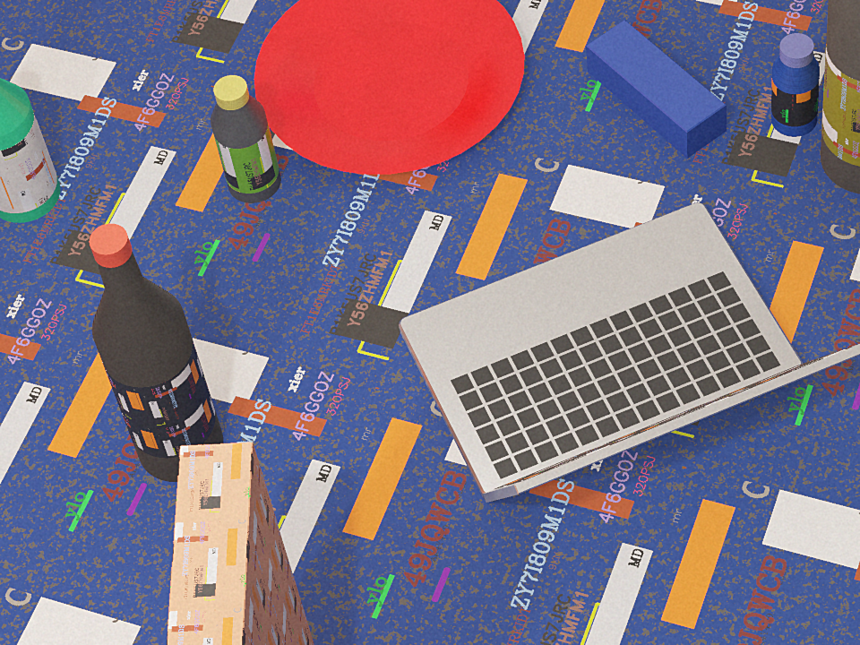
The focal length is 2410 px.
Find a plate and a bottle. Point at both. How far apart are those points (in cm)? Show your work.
Plate: pixel (388, 80), depth ≈ 231.7 cm
Bottle: pixel (795, 87), depth ≈ 217.6 cm
Offset in the image plane ≈ 37.0 cm
Depth offset = 231.7 - 217.6 = 14.1 cm
Total distance = sqrt(offset in the image plane^2 + depth offset^2) = sqrt(37.0^2 + 14.1^2) = 39.6 cm
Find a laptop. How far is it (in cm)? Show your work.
Pixel: (601, 351)
Edges: (442, 413), (755, 286)
Apparent size = sqrt((755 - 442)^2 + (413 - 286)^2) = 338 px
True size ≈ 30.0 cm
Depth = focal length * true size / apparent size = 2410 * 30.0 / 338 = 213.9 cm
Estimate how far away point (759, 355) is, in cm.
208.6
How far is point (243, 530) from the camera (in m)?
1.677
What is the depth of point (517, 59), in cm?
229.3
